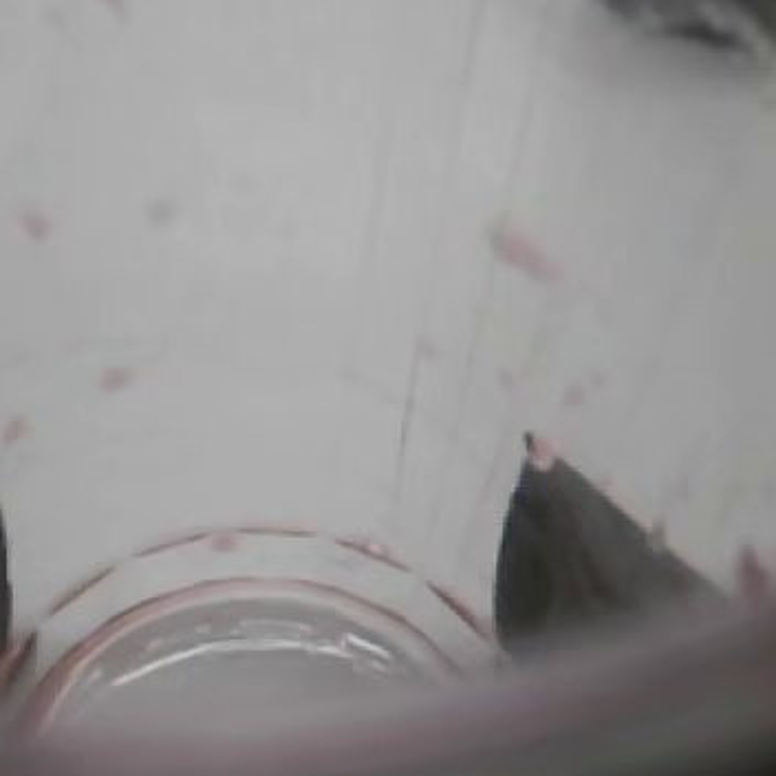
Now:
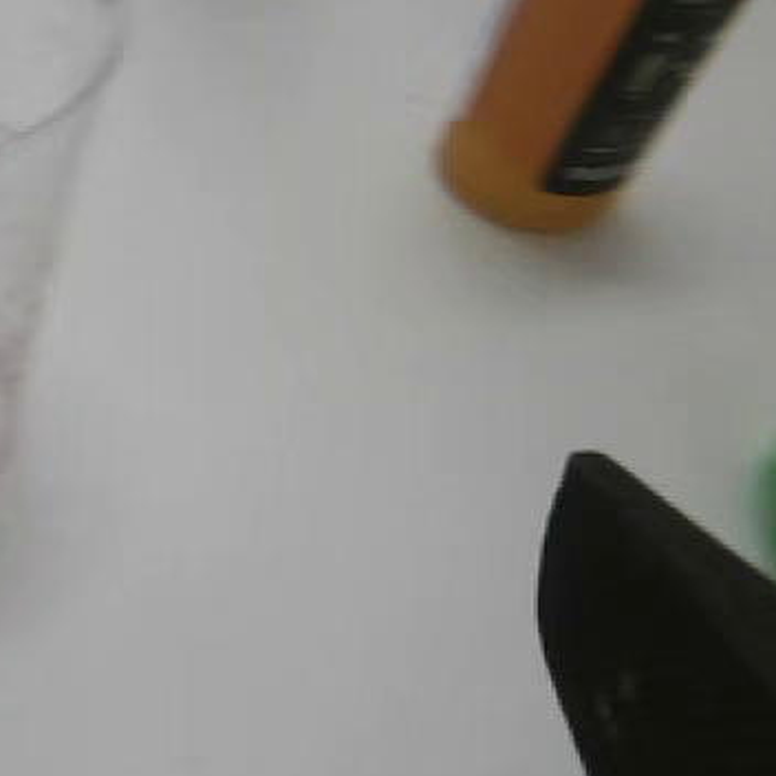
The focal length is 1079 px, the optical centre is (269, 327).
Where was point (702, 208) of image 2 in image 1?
out of view
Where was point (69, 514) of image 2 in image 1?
out of view
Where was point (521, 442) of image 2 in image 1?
out of view
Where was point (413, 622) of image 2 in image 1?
out of view
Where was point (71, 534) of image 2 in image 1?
out of view
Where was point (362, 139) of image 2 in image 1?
out of view
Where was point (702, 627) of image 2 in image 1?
on the gripper
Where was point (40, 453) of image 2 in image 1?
out of view
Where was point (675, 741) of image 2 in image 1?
on the gripper
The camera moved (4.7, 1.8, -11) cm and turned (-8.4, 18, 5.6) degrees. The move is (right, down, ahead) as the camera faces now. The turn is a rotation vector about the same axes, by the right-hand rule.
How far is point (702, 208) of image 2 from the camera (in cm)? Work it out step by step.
In image 1: out of view, so can't triangulate
Estimated depth ~ 28.1 cm
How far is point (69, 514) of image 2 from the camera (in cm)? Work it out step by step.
In image 1: out of view, so can't triangulate
Estimated depth ~ 19.8 cm
